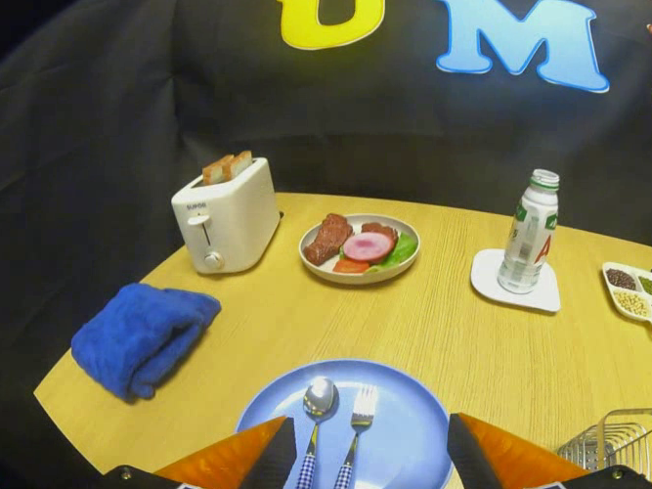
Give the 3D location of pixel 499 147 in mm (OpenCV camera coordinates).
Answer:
(391, -282, 647)

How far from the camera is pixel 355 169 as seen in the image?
33.26 inches

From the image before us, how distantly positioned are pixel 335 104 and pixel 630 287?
2.637 ft

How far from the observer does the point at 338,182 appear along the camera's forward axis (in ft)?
2.899

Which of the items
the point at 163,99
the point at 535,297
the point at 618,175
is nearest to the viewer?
the point at 535,297

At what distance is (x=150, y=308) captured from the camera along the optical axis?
365 mm

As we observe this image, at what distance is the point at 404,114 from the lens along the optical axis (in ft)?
2.343

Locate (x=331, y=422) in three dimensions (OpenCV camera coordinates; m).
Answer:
(0.000, 0.190, 0.260)

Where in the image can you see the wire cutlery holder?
[625,441]

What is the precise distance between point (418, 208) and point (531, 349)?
18.73 inches

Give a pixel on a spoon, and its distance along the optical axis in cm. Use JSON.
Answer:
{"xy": [314, 441], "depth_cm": 23.8}

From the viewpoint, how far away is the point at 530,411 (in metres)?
0.231

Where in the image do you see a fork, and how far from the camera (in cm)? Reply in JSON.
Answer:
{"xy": [353, 456], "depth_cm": 22.0}

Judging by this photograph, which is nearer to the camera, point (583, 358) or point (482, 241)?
point (583, 358)

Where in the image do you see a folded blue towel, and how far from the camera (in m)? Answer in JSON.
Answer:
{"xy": [143, 338], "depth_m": 0.321}

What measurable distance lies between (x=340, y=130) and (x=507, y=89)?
0.435 meters

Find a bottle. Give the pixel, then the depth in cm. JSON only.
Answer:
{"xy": [529, 234], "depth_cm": 35.1}

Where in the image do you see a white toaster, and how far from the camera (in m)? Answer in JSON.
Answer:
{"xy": [226, 216], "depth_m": 0.478}

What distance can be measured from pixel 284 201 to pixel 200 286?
0.403 meters

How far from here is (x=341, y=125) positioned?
2.608 feet

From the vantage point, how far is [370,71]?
0.686m

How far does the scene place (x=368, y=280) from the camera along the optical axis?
17.76 inches

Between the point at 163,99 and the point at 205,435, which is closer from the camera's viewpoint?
the point at 205,435
